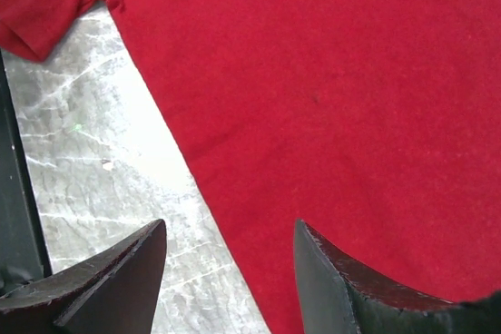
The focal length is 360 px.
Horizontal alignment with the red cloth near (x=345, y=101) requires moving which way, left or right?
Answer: Right, no doubt.
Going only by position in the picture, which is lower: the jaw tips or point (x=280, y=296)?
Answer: Point (x=280, y=296) is lower in the picture.
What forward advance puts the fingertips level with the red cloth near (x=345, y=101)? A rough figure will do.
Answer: That'd be 0.15 m.
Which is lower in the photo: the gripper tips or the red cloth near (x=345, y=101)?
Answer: In the photo, the gripper tips appear lower than the red cloth near (x=345, y=101).
